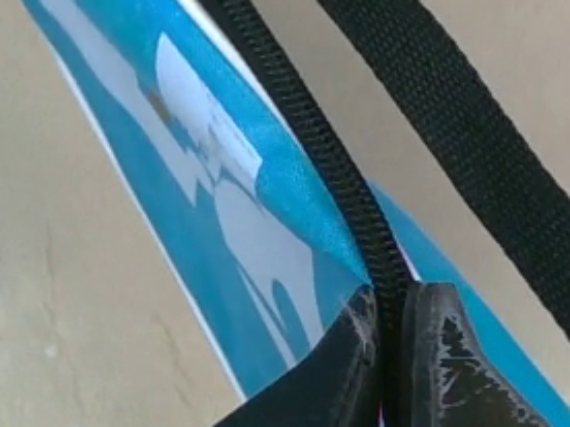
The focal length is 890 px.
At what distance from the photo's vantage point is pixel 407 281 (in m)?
0.141

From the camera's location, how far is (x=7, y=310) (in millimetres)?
394

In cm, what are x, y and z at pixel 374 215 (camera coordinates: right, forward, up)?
(1.5, 14.5, 0.0)

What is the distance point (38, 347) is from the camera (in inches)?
15.53

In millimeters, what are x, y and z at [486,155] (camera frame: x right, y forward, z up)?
(35, 149, 10)

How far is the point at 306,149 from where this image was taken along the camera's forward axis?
6.04 inches

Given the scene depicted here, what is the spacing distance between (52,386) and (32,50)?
14.3 cm

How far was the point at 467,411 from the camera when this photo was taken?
9.3 cm

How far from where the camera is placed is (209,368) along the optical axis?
403mm

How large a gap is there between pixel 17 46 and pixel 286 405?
1.120 ft

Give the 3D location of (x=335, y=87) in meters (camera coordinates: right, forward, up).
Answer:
(0.025, 0.424, 0.060)

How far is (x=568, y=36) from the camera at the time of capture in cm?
44.6

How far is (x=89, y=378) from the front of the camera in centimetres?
39.6

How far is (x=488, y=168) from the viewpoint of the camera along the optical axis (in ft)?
0.489
